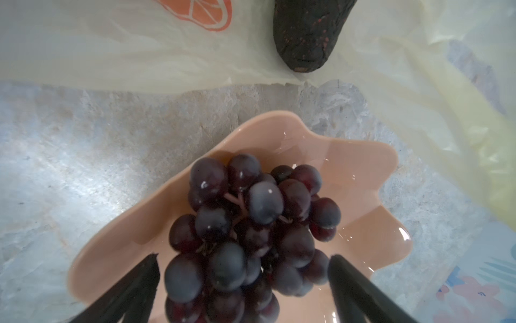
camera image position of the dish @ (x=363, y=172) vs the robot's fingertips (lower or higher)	higher
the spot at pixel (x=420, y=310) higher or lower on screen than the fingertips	lower
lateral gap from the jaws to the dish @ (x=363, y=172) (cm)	right: 9.1
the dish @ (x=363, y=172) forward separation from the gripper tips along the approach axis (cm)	6.2
